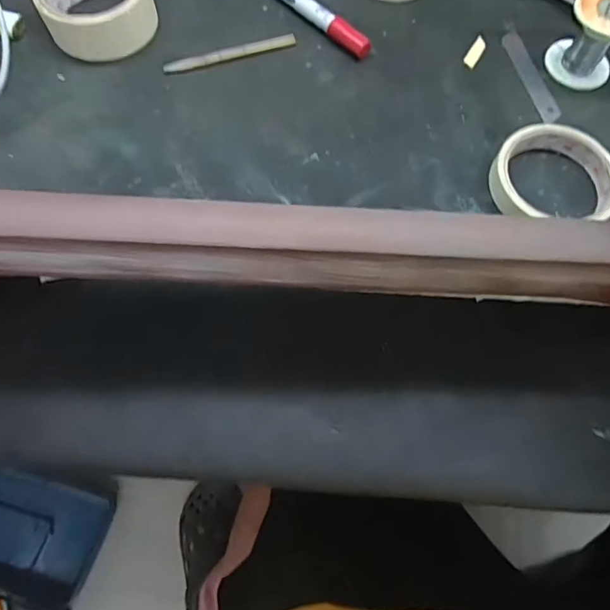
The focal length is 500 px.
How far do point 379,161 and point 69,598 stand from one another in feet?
3.14

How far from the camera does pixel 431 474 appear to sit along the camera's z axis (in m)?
0.31

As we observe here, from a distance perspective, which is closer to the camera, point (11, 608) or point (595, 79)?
point (595, 79)

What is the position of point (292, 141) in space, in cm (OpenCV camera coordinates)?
(-1.0, -13.0, 38.9)

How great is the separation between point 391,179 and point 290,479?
225mm

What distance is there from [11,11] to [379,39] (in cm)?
31.6

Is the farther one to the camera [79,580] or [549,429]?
[79,580]

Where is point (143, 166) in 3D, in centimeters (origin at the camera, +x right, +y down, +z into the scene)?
(-12.3, -10.6, 37.9)

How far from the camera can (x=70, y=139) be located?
38.2cm

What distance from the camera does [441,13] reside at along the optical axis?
17.39 inches

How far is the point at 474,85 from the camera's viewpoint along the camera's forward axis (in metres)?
0.41

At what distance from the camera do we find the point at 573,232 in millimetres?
253

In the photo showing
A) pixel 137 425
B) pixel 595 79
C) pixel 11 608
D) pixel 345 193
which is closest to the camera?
pixel 137 425

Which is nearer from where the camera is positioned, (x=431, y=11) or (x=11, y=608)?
(x=431, y=11)

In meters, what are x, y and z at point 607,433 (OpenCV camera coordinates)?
(0.189, 0.080, 0.311)

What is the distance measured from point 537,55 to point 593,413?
306mm

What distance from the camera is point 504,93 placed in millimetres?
411

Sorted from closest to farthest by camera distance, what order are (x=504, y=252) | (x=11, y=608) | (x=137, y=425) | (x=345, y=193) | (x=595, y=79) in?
1. (x=504, y=252)
2. (x=137, y=425)
3. (x=345, y=193)
4. (x=595, y=79)
5. (x=11, y=608)

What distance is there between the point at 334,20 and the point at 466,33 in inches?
4.73

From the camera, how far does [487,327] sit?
32.8 centimetres

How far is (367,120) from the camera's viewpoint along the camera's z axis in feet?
1.29

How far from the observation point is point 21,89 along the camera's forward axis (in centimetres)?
39.7

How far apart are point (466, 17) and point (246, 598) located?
0.59 m
